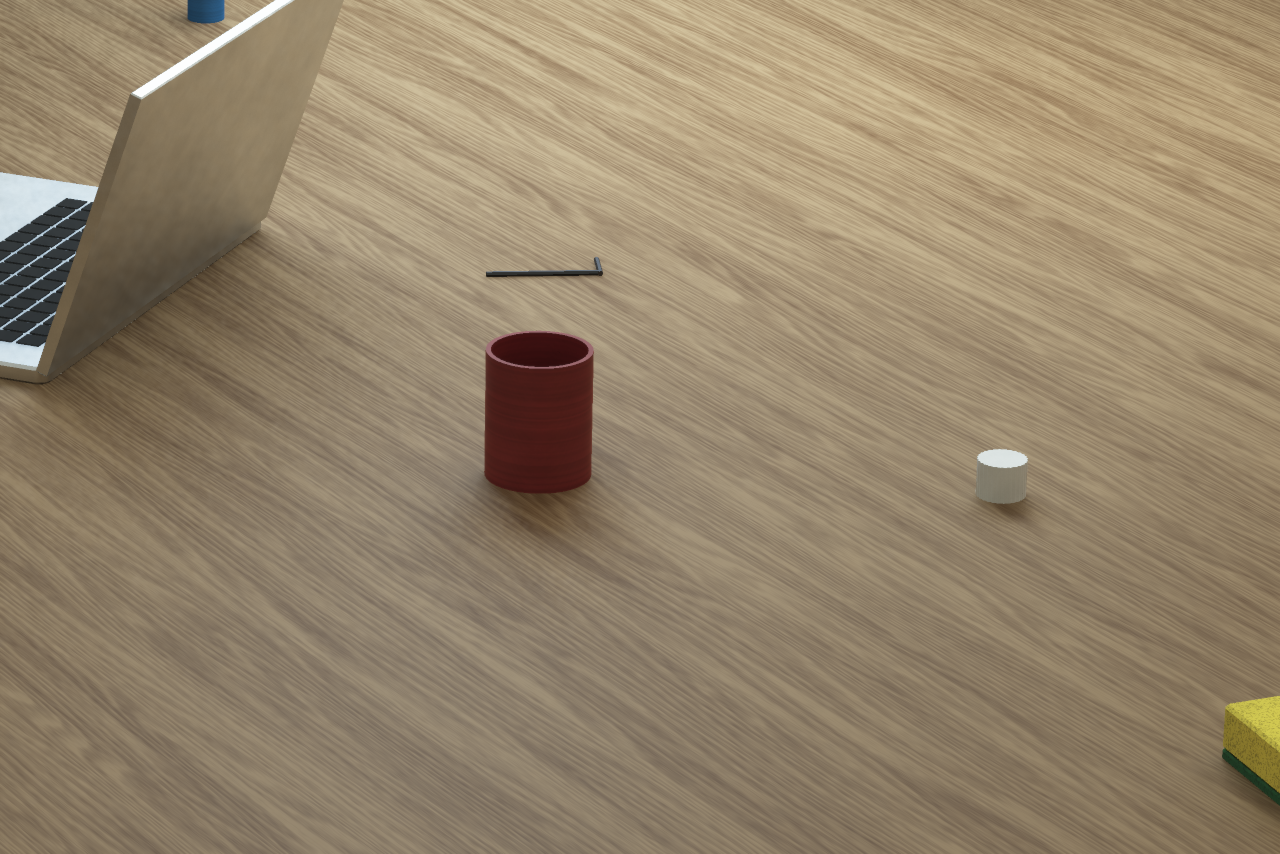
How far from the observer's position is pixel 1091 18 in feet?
14.175

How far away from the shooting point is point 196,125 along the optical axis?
11.744 ft

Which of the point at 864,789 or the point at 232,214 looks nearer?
the point at 864,789

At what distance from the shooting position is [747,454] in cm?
346.3

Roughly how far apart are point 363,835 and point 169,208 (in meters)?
0.767

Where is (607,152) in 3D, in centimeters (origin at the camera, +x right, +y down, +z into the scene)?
(-2.3, -19.4, 399.7)

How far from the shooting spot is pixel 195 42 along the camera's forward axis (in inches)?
165.95

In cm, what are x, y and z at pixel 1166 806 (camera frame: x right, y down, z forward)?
(28.0, 20.2, 300.3)

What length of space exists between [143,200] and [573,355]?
1.043ft

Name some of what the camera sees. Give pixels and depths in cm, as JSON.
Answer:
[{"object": "cap", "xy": [1001, 476], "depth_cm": 339.1}, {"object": "hex key", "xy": [549, 272], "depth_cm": 375.3}]

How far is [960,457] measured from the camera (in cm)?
346.6

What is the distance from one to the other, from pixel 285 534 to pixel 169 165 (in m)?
0.342

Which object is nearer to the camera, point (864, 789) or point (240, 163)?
point (864, 789)

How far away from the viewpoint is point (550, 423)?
3.380 m

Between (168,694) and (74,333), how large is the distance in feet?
1.627

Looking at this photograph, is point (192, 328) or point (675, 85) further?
point (675, 85)

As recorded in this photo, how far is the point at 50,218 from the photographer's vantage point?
380.1cm

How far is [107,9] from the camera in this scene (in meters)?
4.287
